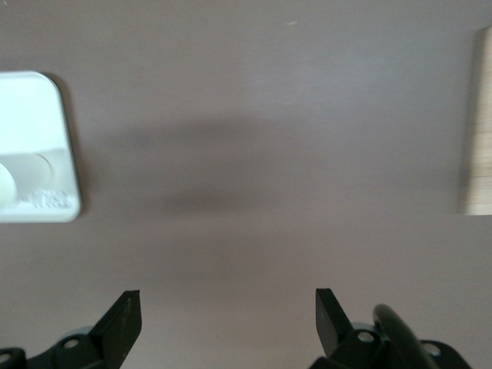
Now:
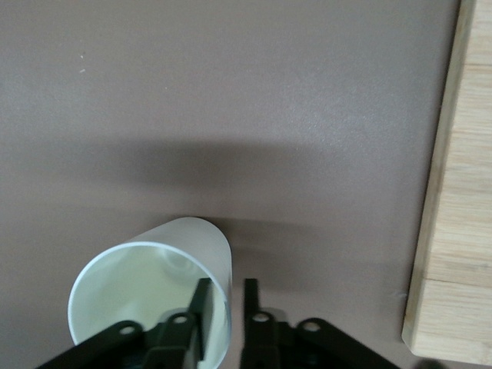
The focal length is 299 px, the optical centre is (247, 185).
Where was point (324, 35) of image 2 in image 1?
[415, 66]
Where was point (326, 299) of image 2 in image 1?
[425, 199]
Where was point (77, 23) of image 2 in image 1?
[285, 80]
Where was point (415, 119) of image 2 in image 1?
[466, 100]
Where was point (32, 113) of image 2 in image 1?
[263, 129]
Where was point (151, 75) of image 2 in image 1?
[326, 100]
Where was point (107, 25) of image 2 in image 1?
[301, 79]
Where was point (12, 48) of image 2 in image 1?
[251, 98]
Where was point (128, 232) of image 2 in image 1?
[319, 182]
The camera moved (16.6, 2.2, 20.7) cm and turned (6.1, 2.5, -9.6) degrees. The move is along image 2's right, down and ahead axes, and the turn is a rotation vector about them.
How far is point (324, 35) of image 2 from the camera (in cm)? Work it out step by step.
In image 1: (415, 66)
Lens distortion: small
Corrected for the turn = (415, 66) rotated by (-6.1, -2.5, 9.6) degrees = (407, 130)
Disparity in y = 130 - 35 = 95 px
Pixels from centre = 130 - 185 = -55 px
Depth = (focal length × move down - pixels from centre × move ahead) / disparity = (299 × 2.2 - (-55) × 20.7) / 95 = (657.8 - (-1138.5)) / 95 = 1796.3 / 95 = 18.9 cm
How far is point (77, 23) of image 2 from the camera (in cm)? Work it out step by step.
In image 1: (285, 80)
Lens distortion: small
Corrected for the turn = (285, 80) rotated by (-6.1, -2.5, 9.6) degrees = (285, 121)
Disparity in x = 285 - 77 = 208 px
Pixels from centre = 285 - 247 = 38 px
Depth = (focal length × move right - pixels from centre × move ahead) / disparity = (299 × 16.6 - 38 × 20.7) / 208 = (4963.4 - 786.6) / 208 = 4176.8 / 208 = 20.1 cm
